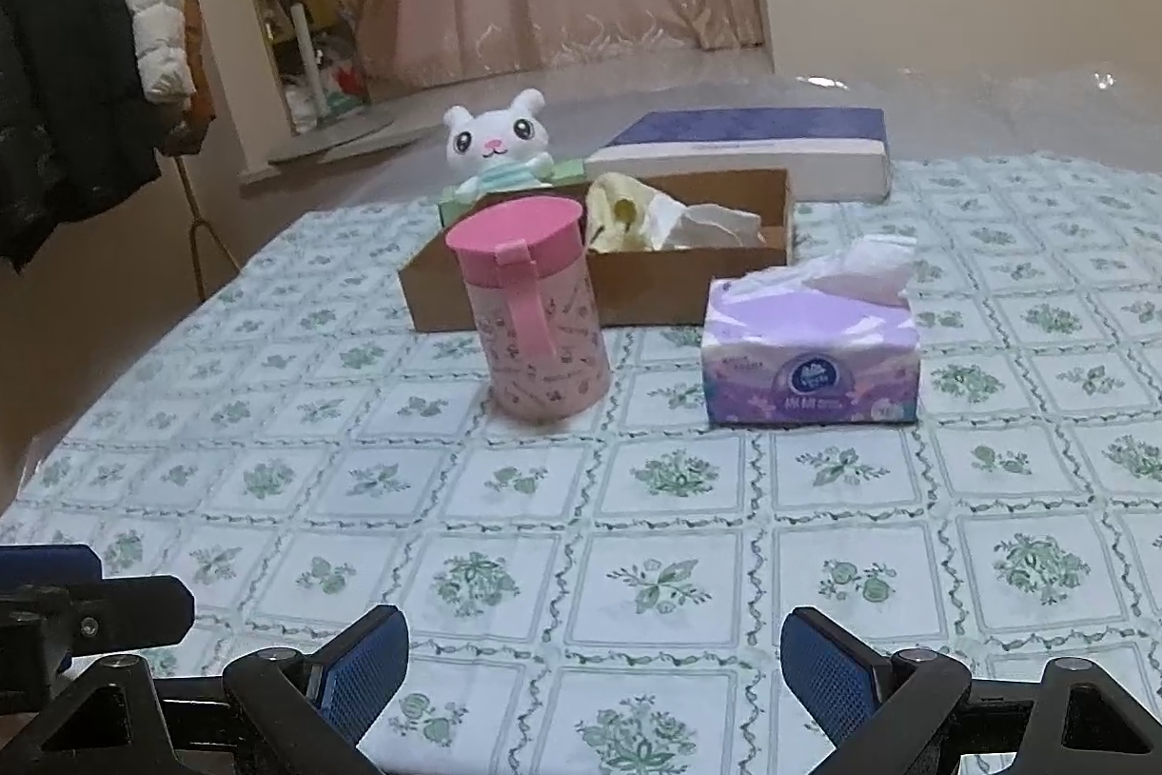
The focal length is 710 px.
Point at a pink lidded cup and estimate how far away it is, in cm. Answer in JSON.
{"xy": [536, 308], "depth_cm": 44.2}
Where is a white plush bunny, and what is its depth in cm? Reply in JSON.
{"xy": [495, 146], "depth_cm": 78.2}
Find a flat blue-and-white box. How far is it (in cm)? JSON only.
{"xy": [750, 146], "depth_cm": 76.4}
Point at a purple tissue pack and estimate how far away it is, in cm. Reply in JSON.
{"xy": [812, 365], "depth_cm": 41.3}
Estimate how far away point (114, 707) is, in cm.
7.9
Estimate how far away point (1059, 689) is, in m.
0.08
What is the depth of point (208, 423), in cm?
58.6
